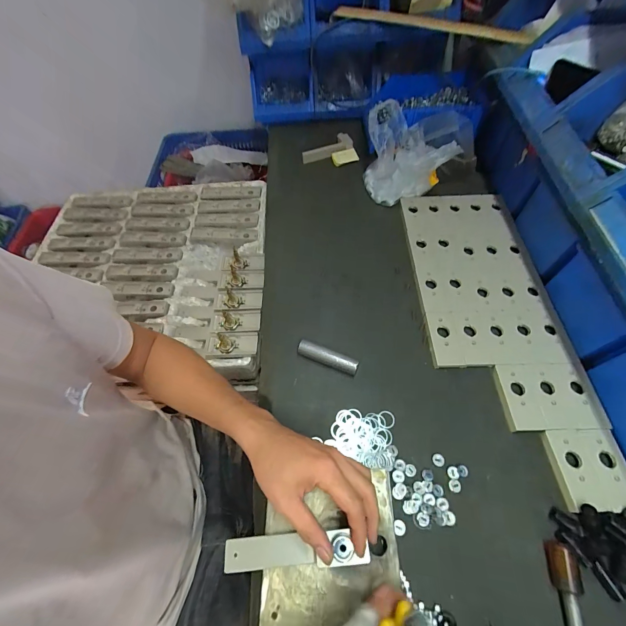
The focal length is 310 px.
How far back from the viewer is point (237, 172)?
1.139 metres

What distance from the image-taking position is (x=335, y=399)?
1.470 feet

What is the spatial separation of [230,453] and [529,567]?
0.426 meters

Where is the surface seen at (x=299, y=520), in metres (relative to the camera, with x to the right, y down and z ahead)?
(-0.014, 0.205, 0.302)

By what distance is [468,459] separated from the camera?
15.90 inches

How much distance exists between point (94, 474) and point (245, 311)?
348 mm

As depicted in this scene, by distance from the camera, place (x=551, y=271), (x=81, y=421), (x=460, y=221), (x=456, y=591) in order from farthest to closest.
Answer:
(x=460, y=221)
(x=551, y=271)
(x=456, y=591)
(x=81, y=421)

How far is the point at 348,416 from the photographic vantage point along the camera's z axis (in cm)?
43.5

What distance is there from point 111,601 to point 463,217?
2.491ft

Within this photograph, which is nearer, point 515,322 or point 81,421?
point 81,421

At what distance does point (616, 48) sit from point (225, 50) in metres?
0.747

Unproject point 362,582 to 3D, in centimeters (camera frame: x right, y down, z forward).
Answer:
(5.3, 28.7, 32.7)

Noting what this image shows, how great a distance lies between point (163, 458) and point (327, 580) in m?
0.257

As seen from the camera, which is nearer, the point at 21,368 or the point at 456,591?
the point at 21,368

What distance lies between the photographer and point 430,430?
0.424m

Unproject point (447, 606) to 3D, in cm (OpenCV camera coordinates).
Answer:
(14.6, 31.8, 33.2)

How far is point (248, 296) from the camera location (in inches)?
23.76

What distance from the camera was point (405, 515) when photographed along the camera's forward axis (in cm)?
37.3

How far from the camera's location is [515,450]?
0.408 meters

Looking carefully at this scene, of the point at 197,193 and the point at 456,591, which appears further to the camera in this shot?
the point at 197,193

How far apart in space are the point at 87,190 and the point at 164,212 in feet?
0.902

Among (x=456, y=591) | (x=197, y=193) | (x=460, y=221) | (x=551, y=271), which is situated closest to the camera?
(x=456, y=591)

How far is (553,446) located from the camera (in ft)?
1.330
